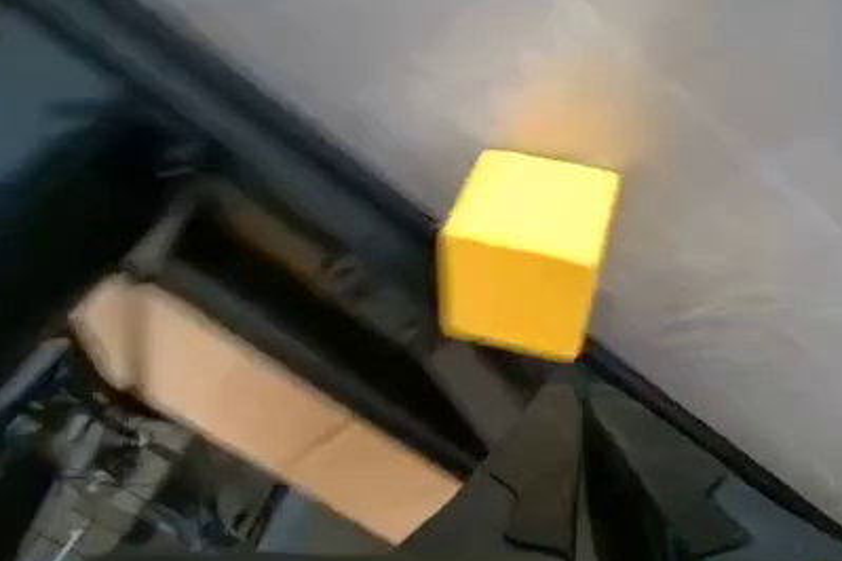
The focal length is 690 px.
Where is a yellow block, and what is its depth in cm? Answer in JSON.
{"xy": [528, 220], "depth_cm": 13.5}
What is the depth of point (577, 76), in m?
0.14
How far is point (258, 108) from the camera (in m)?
0.15
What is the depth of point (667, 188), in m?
0.15
